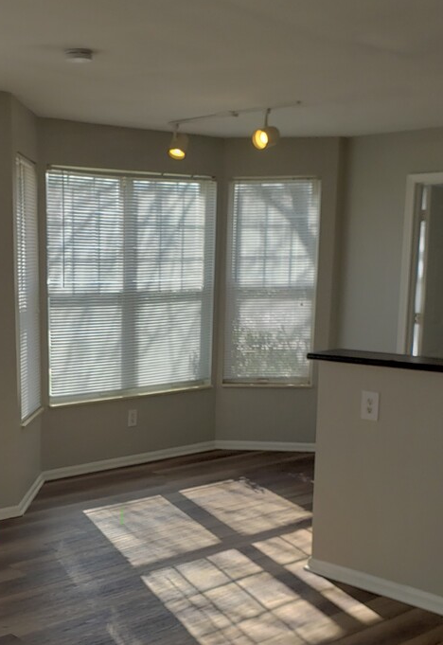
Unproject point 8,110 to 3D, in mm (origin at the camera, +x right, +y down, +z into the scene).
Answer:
(-1119, -1116, 3947)

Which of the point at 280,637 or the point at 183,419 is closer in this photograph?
the point at 280,637

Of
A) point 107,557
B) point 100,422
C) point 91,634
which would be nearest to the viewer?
point 91,634

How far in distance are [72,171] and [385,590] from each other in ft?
10.2

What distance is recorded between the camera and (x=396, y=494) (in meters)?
3.23

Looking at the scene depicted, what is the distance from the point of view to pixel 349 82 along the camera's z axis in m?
3.56

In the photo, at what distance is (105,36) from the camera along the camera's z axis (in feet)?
9.30

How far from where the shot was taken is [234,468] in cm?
518

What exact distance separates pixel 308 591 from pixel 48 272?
2.57 meters

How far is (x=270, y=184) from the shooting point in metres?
5.45

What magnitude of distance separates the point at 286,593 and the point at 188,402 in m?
2.38

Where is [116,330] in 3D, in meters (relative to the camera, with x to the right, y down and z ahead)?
(-0.72, 0.05, 5.11)

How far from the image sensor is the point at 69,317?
16.0ft

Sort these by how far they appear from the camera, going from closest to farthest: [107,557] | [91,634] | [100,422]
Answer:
1. [91,634]
2. [107,557]
3. [100,422]

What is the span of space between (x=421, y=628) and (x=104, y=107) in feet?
10.3

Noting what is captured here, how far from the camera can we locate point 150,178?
513 centimetres

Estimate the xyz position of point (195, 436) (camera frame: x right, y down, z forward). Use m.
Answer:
(-0.20, 0.85, 5.59)

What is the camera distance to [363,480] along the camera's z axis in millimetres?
3323

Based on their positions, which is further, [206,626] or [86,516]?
[86,516]

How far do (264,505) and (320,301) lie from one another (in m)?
1.69

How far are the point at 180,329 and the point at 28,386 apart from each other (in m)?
1.33

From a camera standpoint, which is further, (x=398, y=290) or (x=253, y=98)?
(x=398, y=290)

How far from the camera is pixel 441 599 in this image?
3.13 m
